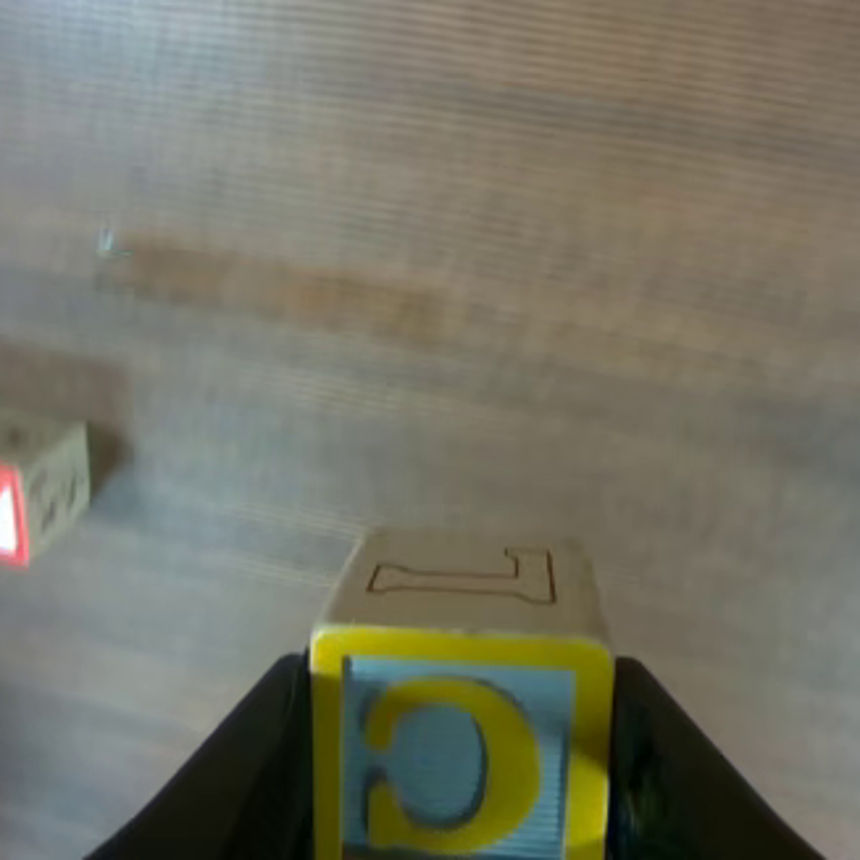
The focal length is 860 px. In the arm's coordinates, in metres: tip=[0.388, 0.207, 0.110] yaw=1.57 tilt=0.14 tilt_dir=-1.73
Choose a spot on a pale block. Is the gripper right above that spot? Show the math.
Pale block: at (461, 664)
Spot straight below the gripper: (460, 697)
Gap right in the image ≈ 0.001 m
Gap up in the image ≈ 0.013 m
Image right, in the arm's axes = (cos(yaw), sin(yaw)) = (cos(1.57), sin(1.57)) = (0.001, 1.000)
Image up, in the arm's axes = (-sin(yaw), cos(yaw)) = (-1.000, 0.001)
Move = gap right × image right + gap up × image up = 0.001 × (0.001, 1.000) + 0.013 × (-1.000, 0.001) = (-0.013, 0.001) m
Target = tip + move = (0.388, 0.207) + (-0.013, 0.001) = (0.375, 0.208) m
Distance to move = √((-0.013)² + 0.001²) = 0.013 m
Lined up (within 0.02 m)? 0.013 < 0.02, so yes
